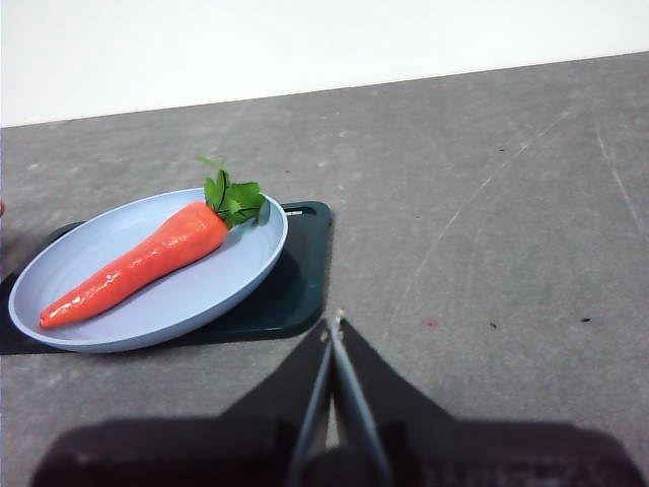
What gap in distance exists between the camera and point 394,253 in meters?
0.35

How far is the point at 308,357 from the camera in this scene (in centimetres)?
10.2

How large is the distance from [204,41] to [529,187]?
0.54 meters

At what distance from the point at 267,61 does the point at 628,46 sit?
0.53m

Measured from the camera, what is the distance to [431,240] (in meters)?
0.36

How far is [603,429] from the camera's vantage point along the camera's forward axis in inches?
8.43

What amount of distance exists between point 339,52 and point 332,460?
2.235 feet

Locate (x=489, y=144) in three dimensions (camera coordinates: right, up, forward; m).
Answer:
(0.164, 0.102, 0.481)

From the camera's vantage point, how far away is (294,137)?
22.71 inches

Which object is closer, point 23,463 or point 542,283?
point 23,463

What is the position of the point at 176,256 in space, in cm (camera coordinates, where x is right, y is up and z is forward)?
(-11.5, -1.0, 33.8)

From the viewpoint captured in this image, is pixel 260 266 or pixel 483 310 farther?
pixel 260 266

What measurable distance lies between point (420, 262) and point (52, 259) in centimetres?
28.4

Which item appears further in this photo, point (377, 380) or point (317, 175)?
point (317, 175)

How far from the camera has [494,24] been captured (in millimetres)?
656

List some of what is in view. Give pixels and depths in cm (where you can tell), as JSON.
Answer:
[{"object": "black tray", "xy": [305, 275], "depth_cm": 33.1}, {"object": "blue plate", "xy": [91, 333]}, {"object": "carrot", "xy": [137, 266], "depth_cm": 32.2}]

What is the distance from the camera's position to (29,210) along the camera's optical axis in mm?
502

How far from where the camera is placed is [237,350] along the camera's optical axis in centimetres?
28.9
